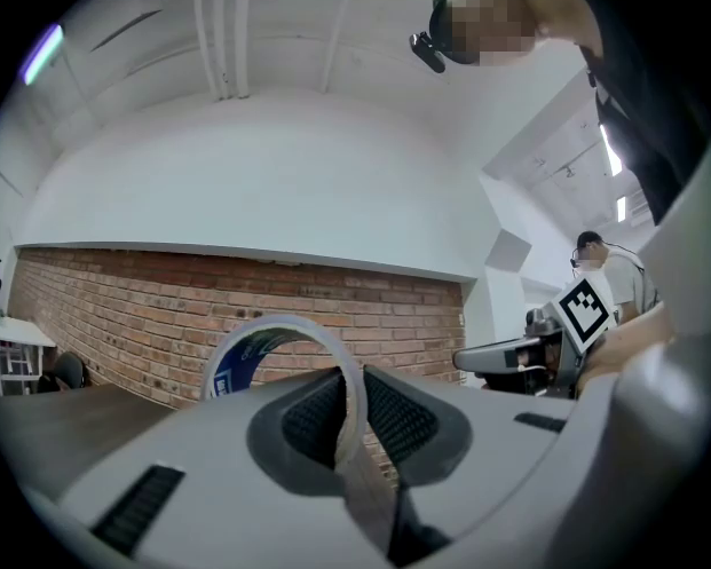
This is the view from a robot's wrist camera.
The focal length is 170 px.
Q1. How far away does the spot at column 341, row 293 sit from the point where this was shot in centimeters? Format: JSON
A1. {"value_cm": 75.6}

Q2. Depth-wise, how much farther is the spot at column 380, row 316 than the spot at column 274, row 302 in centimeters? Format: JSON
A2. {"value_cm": 11.8}

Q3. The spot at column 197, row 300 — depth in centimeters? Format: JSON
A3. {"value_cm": 56.5}

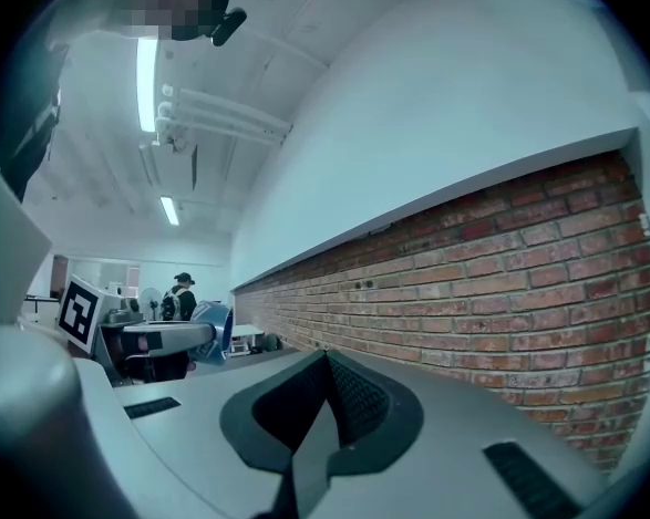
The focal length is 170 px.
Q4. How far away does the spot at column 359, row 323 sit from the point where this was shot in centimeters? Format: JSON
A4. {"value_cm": 76.2}

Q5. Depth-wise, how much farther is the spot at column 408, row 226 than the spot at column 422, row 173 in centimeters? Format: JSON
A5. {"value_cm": 17.2}

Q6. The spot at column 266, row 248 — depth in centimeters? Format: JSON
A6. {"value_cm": 155.9}

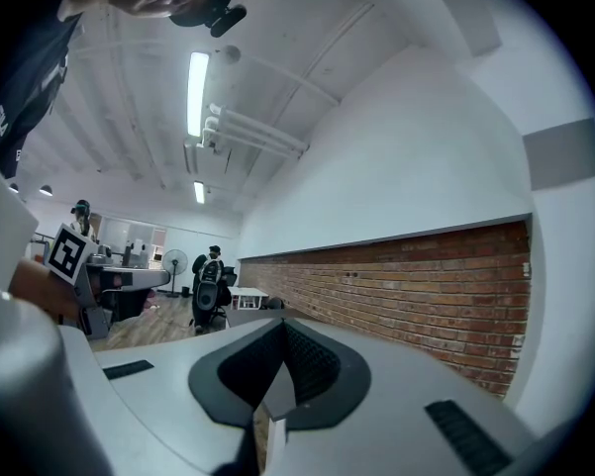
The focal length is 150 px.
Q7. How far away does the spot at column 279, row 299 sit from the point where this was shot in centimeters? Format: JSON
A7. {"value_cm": 192.9}

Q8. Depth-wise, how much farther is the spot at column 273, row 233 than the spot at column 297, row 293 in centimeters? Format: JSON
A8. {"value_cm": 58.3}

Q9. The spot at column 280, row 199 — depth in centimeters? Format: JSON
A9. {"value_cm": 225.4}

